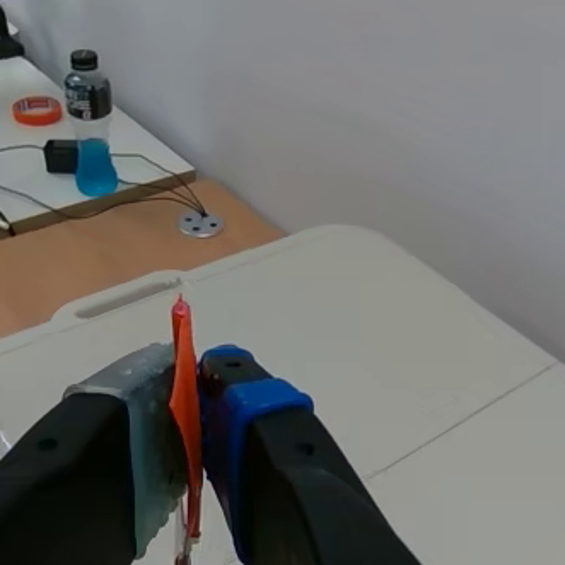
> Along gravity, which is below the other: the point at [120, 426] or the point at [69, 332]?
point at [69, 332]
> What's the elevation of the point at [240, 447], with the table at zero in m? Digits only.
0.310
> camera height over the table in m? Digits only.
0.392
